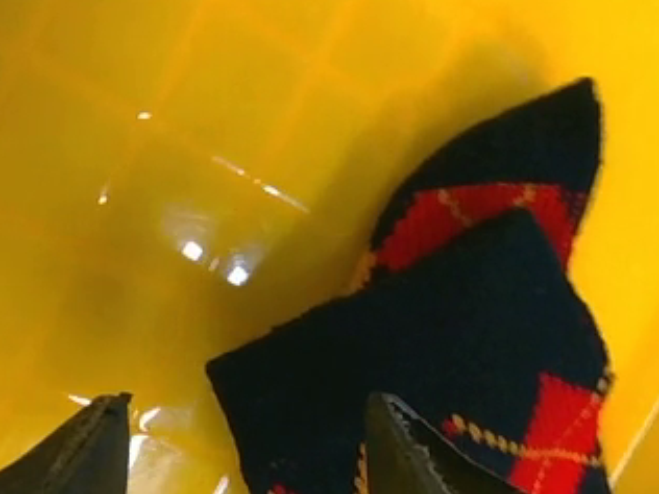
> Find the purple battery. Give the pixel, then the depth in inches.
I can't find the purple battery in this picture.
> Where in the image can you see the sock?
(478,365)
